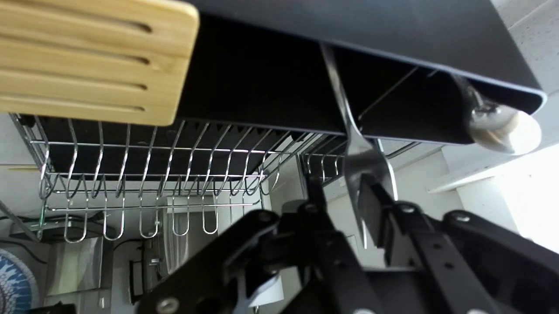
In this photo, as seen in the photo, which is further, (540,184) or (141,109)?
(540,184)

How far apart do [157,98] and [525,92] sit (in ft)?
0.60

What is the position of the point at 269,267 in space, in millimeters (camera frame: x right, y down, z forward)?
(-5, 41, 120)

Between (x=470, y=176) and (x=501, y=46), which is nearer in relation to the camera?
(x=501, y=46)

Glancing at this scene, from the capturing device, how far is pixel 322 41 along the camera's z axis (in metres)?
0.10

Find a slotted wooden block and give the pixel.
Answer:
[96,56]

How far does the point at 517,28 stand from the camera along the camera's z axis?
40.5 centimetres

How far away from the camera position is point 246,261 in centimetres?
10.0

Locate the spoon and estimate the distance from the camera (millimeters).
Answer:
(504, 128), 195 millimeters

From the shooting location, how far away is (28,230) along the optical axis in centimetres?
79.2

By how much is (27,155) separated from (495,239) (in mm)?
640

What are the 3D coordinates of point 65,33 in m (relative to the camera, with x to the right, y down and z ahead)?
(-0.058, -0.033, 0.086)

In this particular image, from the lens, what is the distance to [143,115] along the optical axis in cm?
12.4

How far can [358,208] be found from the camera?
0.558ft

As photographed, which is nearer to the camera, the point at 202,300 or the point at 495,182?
the point at 202,300

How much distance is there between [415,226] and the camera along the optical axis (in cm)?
11.0

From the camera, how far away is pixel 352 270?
84 mm

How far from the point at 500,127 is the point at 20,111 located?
23.9cm

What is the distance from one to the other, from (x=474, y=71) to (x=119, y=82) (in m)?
0.14

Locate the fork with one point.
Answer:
(364,159)
